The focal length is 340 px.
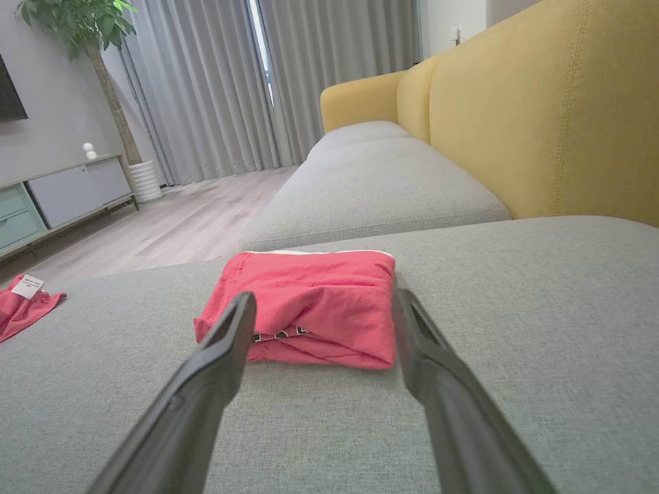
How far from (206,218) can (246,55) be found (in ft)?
6.833

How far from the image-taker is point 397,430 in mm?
196

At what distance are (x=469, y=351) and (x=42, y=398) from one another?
353 mm

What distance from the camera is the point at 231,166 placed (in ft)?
12.786

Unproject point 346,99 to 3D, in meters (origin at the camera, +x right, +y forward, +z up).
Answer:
(0.130, 2.755, 1.159)

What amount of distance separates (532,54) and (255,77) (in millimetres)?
3443

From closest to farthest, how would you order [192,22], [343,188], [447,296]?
[447,296] < [343,188] < [192,22]

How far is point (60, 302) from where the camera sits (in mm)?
451

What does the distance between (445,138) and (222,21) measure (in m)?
3.141

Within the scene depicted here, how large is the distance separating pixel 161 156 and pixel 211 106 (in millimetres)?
841

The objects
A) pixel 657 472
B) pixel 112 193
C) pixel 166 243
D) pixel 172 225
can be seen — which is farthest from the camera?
pixel 112 193

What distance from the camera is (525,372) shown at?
0.219 m

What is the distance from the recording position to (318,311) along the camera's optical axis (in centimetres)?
24.0

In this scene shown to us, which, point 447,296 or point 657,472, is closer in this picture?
point 657,472

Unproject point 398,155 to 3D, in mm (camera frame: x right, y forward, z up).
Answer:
(215, 1091, 286)

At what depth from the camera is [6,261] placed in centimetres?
210.8

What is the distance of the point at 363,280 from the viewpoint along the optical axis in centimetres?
27.3

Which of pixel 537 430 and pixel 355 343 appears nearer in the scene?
pixel 537 430

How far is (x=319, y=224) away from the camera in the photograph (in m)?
0.690

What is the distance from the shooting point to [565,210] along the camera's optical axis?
1.920 feet

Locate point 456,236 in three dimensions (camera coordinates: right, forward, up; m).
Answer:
(0.163, 0.442, 0.013)

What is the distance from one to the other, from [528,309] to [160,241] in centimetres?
210.0

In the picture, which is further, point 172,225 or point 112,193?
point 112,193
